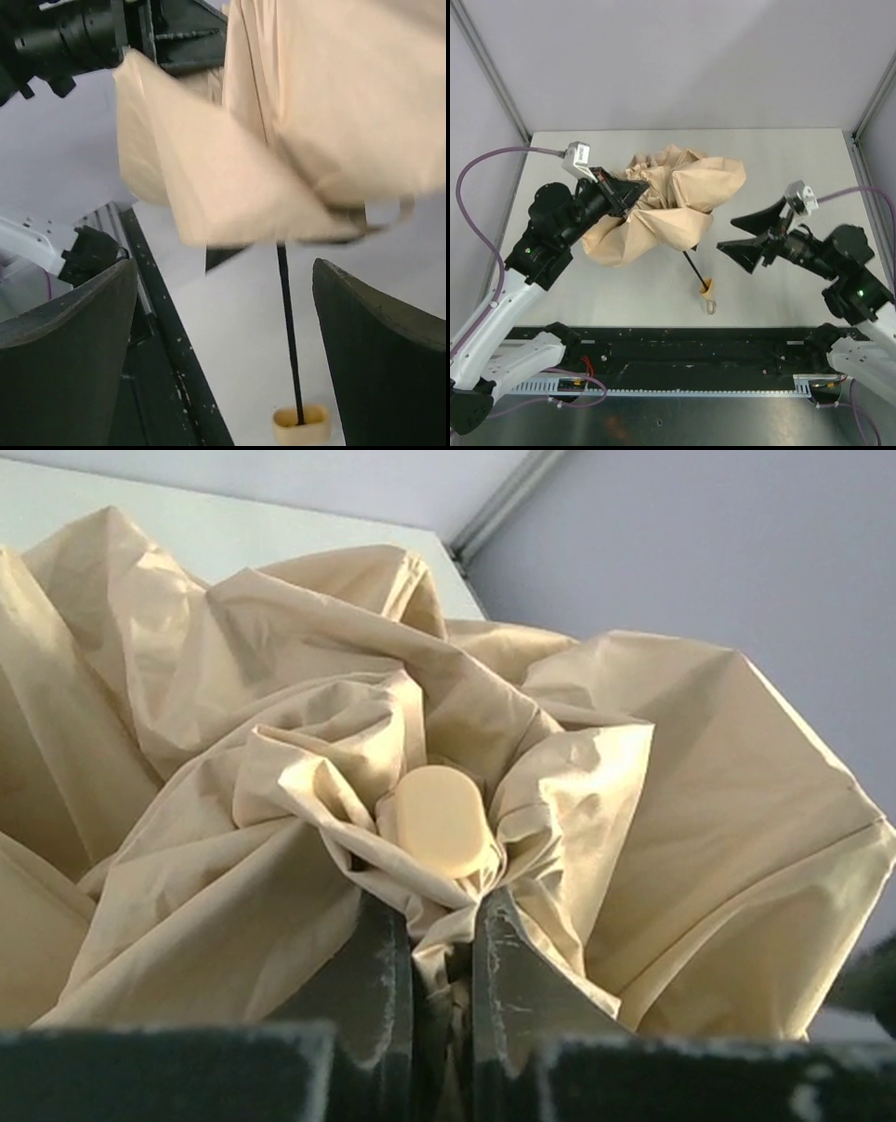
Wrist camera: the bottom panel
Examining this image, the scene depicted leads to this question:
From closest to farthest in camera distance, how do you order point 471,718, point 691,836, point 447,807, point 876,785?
point 447,807
point 471,718
point 691,836
point 876,785

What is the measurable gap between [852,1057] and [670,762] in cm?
17.2

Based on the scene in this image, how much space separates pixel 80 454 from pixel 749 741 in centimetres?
63.1

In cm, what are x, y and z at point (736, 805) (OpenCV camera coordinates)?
(7.5, 0.5, 19.1)

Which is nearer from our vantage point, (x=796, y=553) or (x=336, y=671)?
(x=336, y=671)

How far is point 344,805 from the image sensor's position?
12.4cm

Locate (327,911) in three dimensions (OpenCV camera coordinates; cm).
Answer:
(-2.1, 2.2, 12.8)

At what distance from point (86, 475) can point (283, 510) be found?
19.9 centimetres

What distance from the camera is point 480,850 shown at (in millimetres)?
117

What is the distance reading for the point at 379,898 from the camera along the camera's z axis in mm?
115

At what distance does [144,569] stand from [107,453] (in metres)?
0.537

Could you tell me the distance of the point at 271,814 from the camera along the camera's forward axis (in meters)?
0.128

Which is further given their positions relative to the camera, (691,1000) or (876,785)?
(876,785)

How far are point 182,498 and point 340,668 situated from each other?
62.8cm

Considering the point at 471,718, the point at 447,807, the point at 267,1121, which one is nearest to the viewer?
the point at 267,1121

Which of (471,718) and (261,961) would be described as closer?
(261,961)

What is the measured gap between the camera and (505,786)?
0.459 ft

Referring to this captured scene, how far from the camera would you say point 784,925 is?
17.8 centimetres

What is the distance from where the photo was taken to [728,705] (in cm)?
19.9

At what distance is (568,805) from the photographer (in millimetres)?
143

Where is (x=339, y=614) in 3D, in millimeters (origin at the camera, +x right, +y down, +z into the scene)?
(-24, -38, 164)

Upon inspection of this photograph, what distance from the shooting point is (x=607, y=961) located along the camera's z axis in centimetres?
19.0

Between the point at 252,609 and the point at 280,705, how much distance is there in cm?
4.1
